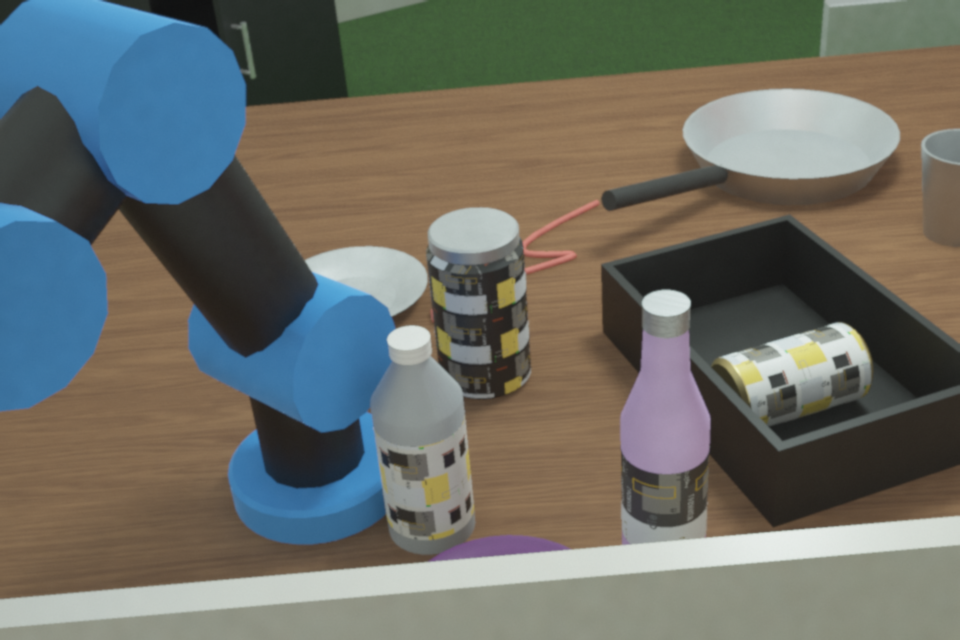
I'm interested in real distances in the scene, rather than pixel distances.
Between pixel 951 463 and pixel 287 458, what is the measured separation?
1.709 feet

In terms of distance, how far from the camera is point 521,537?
92.7 centimetres

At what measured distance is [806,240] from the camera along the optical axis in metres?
1.158

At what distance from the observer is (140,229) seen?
0.794 m

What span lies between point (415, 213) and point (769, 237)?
0.417 m

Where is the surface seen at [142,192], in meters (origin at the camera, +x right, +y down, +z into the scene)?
(-0.195, -0.074, 0.715)

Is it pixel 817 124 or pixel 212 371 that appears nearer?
pixel 212 371

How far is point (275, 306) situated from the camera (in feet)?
2.809

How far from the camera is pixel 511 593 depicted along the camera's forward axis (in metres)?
0.622

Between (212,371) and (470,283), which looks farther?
(470,283)

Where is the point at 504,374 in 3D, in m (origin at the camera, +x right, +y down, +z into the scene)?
(0.021, 0.048, 1.086)

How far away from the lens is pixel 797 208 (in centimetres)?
135.3

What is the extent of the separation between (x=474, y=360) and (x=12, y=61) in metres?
0.478

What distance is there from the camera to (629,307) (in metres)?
1.100

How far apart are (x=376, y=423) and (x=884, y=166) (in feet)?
2.601

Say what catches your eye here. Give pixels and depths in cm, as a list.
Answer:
- pan (776, 149): 146.8 cm

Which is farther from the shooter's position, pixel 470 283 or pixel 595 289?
pixel 595 289

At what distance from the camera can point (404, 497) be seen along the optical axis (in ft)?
3.005
